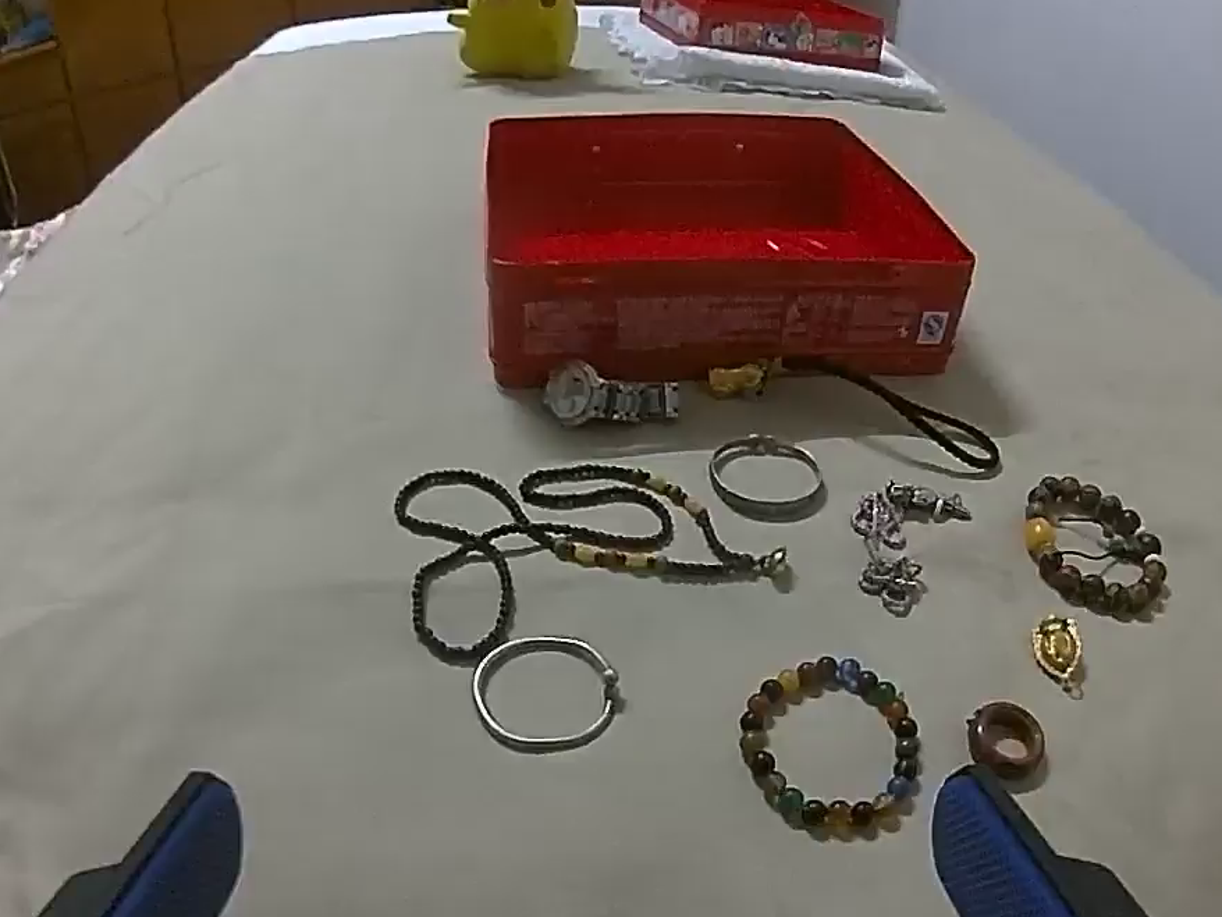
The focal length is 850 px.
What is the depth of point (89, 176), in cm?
214.0
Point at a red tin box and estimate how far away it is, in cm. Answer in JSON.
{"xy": [700, 13], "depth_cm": 80.9}
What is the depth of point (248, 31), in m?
1.930
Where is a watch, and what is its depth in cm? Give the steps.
Location: (576, 395)
Endpoints: (544, 393), (679, 393)
Apparent size = 679 − 544 = 135 px
Physical size ≈ 6.3 cm
Distance = focal length × physical size / apparent size = 850 × 6.3 / 135 = 39.7 cm
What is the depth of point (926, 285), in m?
0.391
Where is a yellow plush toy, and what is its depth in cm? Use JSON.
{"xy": [515, 18], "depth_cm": 76.8}
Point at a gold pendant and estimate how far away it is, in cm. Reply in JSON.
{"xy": [1057, 647], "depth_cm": 29.1}
